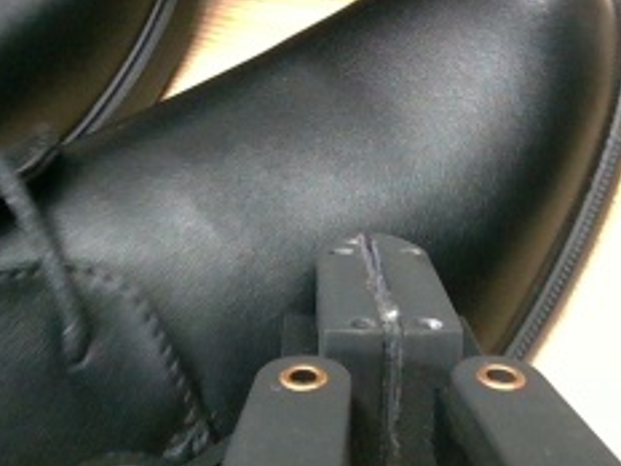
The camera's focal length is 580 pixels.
[request] What's the camera depth reading for pixel (402,408)? Measure in centimetres.
[reply] 8.1
[request] Pixel (346,389) further away than pixel (119,28)? (yes/no)
[reply] no
[request] From where this photo was taken, how far away is pixel (169,384)? Measure in centimetres.
[reply] 8.8
